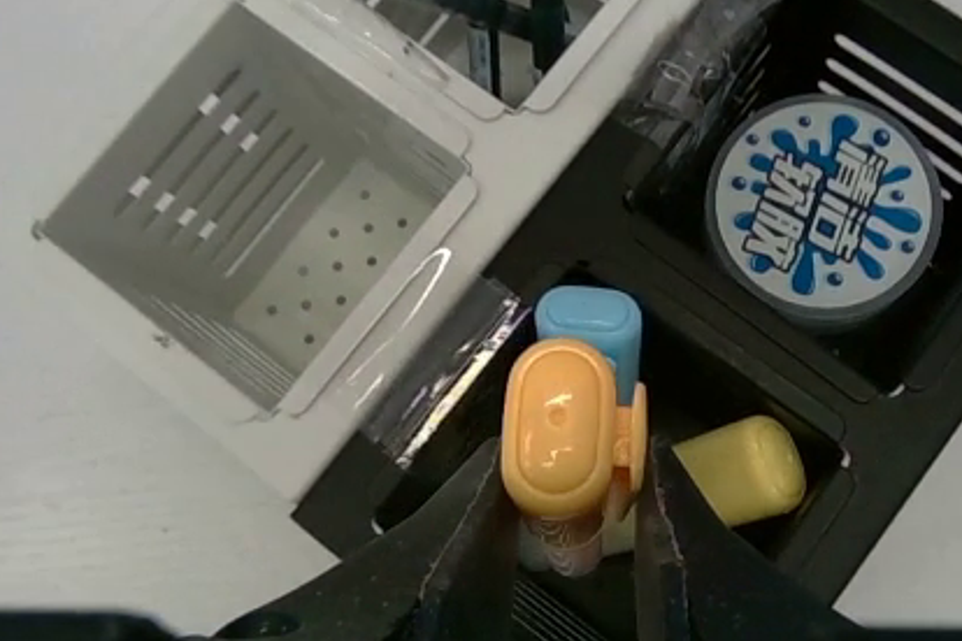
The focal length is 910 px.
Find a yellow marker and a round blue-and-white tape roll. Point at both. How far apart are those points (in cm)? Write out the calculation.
Yellow marker: pixel (737, 470), depth ≈ 20.7 cm
Round blue-and-white tape roll: pixel (821, 210), depth ≈ 24.6 cm
Difference across the image ≈ 7.1 cm
Depth difference = 24.6 - 20.7 = 3.9 cm
Distance = √(difference across the image² + depth difference²) = √(7.1² + 3.9²) = 8.1 cm
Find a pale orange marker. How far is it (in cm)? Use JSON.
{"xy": [565, 419], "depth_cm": 12.9}
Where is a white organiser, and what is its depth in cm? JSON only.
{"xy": [128, 245], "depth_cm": 24.7}
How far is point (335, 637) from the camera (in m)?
0.07
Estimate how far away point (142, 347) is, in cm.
20.9
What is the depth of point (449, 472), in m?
0.22
